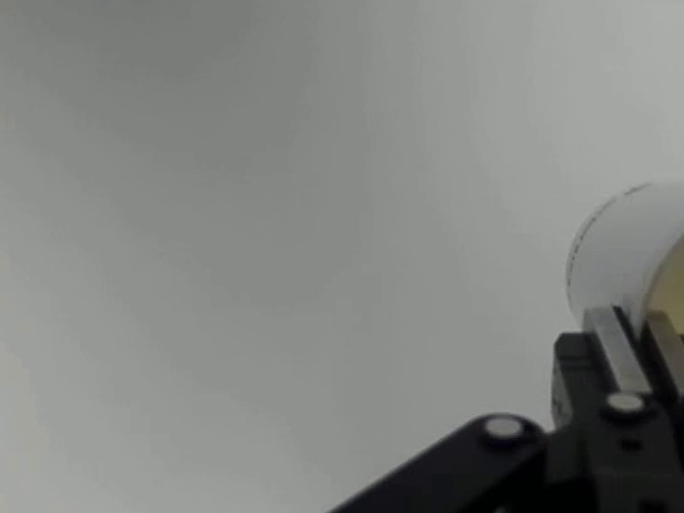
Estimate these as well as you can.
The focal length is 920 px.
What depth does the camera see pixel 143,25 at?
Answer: 32.8cm
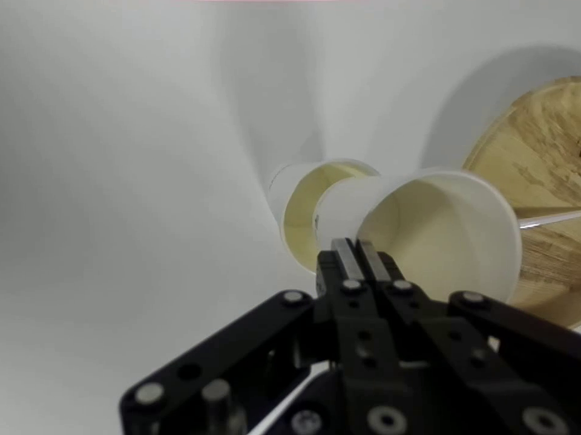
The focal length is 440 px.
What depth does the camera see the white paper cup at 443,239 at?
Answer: 22.1cm
